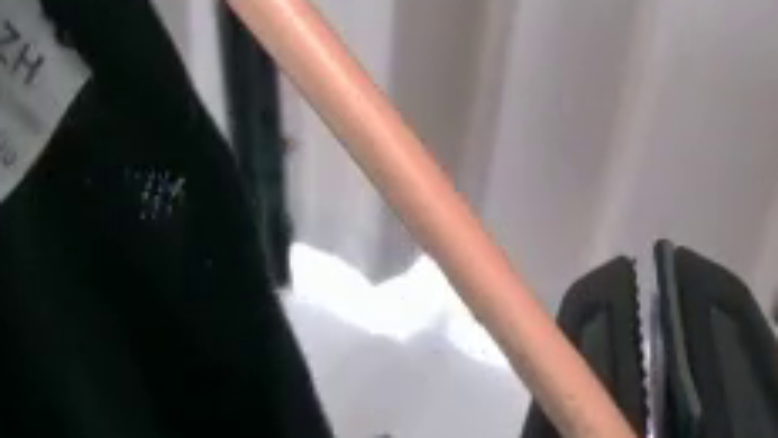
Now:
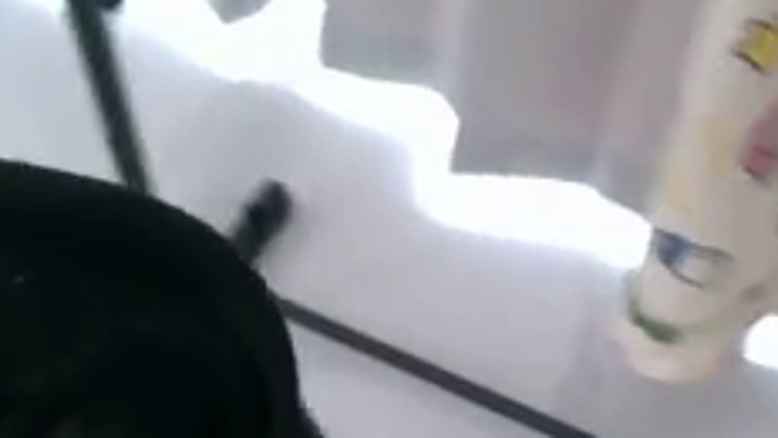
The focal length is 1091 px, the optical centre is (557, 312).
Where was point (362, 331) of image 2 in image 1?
out of view
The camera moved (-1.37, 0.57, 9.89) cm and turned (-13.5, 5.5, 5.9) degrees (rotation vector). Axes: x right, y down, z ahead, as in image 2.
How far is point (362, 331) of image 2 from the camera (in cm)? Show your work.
Same point in image 1: out of view, so can't triangulate
Depth by eye ≈ 115.1 cm
